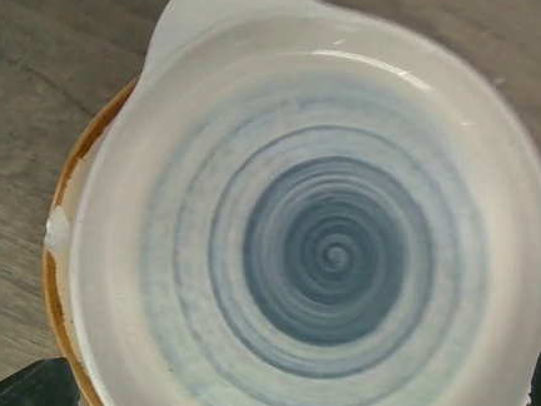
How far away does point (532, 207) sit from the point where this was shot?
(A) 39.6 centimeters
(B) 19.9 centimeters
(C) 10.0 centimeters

B

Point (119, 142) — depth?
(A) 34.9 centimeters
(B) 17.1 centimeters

B

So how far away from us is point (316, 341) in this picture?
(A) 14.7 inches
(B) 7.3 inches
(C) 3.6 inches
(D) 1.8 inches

B

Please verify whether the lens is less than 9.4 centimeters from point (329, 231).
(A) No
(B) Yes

A

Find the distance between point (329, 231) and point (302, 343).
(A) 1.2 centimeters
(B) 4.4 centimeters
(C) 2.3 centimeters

B

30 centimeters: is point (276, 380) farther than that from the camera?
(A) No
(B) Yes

A

